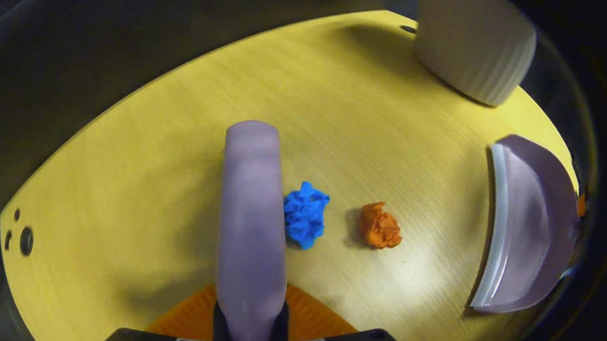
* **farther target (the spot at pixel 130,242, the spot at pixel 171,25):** The spot at pixel 171,25.
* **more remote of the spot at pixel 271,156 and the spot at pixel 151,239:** The spot at pixel 151,239.
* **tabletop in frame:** YES.
